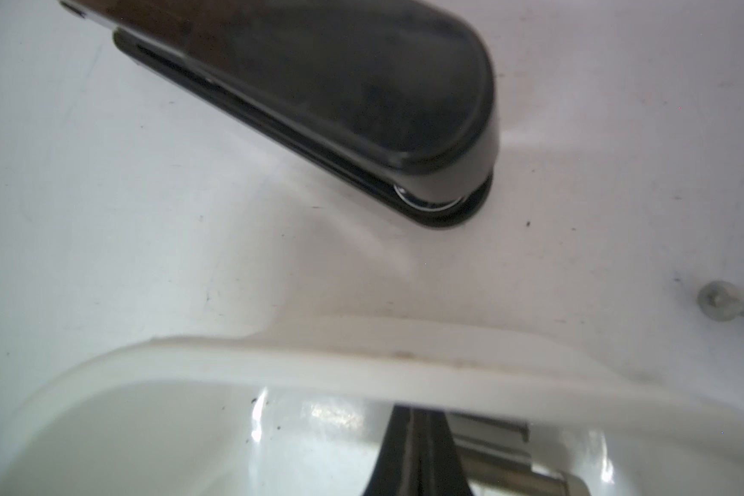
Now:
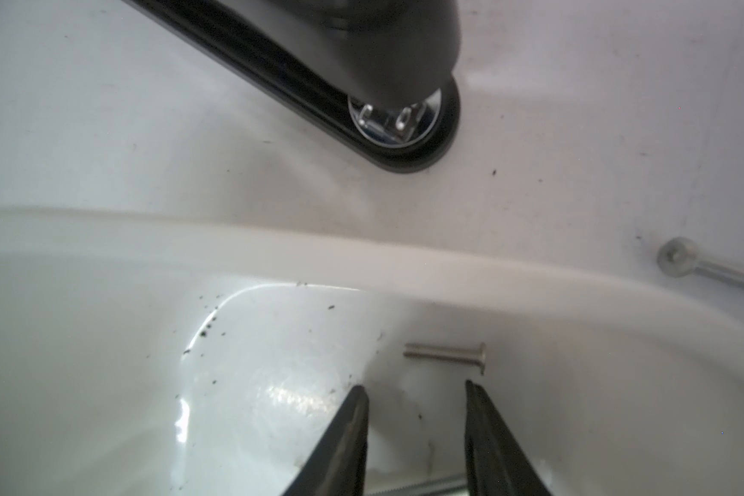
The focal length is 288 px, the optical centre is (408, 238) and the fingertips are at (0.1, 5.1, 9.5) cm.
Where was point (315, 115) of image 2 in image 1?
[361, 185]
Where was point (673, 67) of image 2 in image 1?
[703, 110]
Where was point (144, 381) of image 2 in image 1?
[221, 430]
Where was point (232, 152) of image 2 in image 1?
[285, 218]
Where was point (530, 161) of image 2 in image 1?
[563, 212]
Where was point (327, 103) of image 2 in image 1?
[371, 174]
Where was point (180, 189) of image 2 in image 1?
[241, 254]
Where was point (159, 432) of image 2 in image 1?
[235, 470]
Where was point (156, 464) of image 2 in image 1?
out of view
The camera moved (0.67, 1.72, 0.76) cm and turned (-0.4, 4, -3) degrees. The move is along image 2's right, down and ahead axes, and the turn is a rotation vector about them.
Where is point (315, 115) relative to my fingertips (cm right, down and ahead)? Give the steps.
Match in image 1: (361, 185)
Lens distortion: small
With the camera's turn undone = (361, 185) rotated by (0.4, -4, 3) degrees = (343, 179)
Disparity in y = 179 - 115 = 64 px
Pixels from centre = 179 - 238 = -59 px
Depth = (focal length * move down - pixels from centre * move ahead) / disparity = (288 * 1.72 - (-59) * 0.76) / 64 = (495.36 - (-44.84)) / 64 = 540.2 / 64 = 8.4 cm
Right of the camera ≈ -2.7 cm
Down from the camera ≈ -3.3 cm
Offset = (right, down, depth) - fingertips = (-2.7, -3.3, 8.4) - (0.1, 5.1, 9.5) = (-2.8, -8.4, -1.1) cm
If I closed now, would that point be between the fingertips? no
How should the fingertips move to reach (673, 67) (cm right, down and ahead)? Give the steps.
Match in image 1: (703, 110)
Lens distortion: small
With the camera's turn undone = (703, 110) rotated by (0.4, -4, 3) degrees = (671, 130)
Disparity in y = 130 - 67 = 63 px
Pixels from centre = 130 - 238 = -108 px
Depth = (focal length * move down - pixels from centre * move ahead) / disparity = (288 * 1.72 - (-108) * 0.76) / 63 = (495.36 - (-82.08)) / 63 = 577.44 / 63 = 9.2 cm
Right of the camera ≈ 8.5 cm
Down from the camera ≈ -5.1 cm
Offset = (right, down, depth) - fingertips = (8.5, -5.1, 9.2) - (0.1, 5.1, 9.5) = (8.4, -10.2, -0.3) cm
If I closed now, would that point be between the fingertips? no
